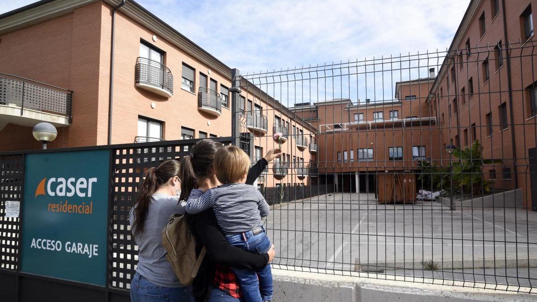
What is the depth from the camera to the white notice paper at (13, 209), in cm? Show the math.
Edges: (12, 200), (12, 217)
Actual size across the view ≈ 25.3 cm
Size in pixels = 217 − 200 = 17 px
Focal length ≈ 320 px
Distance = focal length × actual size / size in pixels = 320 × 25.3 / 17 = 476.2 cm
